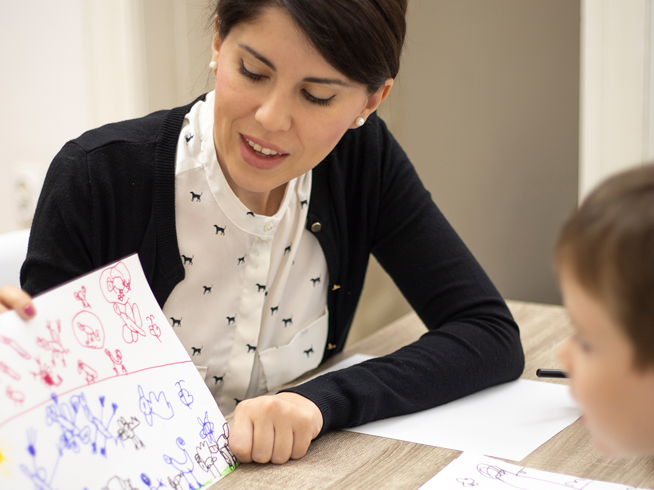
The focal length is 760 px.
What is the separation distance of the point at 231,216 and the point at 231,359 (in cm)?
20

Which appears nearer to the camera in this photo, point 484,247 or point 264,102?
point 264,102

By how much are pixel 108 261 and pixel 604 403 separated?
0.70 metres

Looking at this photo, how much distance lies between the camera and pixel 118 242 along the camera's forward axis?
99 centimetres

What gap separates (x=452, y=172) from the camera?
8.32ft

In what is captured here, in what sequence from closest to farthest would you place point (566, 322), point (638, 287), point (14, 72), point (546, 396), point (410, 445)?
1. point (638, 287)
2. point (410, 445)
3. point (546, 396)
4. point (566, 322)
5. point (14, 72)

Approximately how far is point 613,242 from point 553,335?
857mm

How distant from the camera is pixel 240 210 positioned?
1.03 metres

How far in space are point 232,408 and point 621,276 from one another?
2.50 feet

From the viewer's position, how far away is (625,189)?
0.46m

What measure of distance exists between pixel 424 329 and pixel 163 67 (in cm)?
102

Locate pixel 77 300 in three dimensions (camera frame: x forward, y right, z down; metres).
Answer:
(0.70, -0.23, 0.05)

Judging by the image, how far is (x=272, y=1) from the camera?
0.85 meters

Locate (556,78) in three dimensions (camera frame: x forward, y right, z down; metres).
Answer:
(2.29, 0.69, -0.50)

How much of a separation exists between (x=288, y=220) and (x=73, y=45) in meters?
1.07

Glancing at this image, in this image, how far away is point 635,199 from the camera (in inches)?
17.6

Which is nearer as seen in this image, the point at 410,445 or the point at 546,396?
the point at 410,445

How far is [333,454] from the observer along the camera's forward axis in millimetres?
811

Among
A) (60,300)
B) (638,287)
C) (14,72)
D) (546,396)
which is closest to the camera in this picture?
(638,287)

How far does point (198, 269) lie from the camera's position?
40.7 inches

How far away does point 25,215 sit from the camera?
6.58ft

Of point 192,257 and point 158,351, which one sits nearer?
point 158,351

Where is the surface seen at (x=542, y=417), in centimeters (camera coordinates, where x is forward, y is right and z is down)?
(92, 26, 21)
